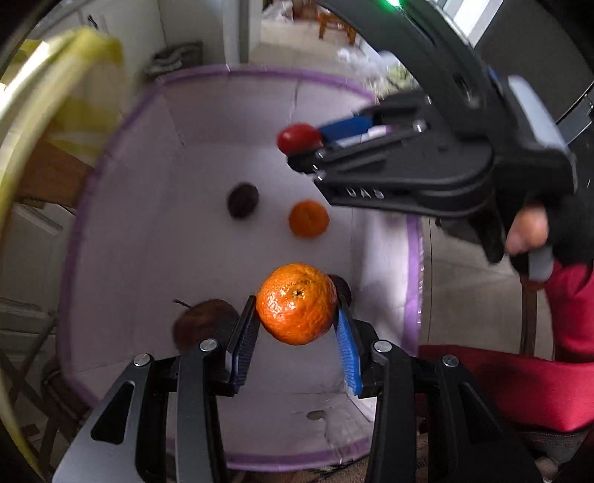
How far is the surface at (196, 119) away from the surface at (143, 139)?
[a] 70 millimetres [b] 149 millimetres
a
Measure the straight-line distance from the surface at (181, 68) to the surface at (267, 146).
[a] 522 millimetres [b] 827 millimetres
b
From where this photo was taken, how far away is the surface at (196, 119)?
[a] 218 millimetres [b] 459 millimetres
a
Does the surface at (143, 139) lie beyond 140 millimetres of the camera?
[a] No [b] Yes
b
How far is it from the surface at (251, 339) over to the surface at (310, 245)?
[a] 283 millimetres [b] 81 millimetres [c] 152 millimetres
c
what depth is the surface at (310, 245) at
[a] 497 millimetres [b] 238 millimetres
b
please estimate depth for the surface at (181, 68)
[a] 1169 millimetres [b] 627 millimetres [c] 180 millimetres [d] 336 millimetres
b
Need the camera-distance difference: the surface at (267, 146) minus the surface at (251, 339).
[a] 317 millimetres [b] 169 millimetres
b
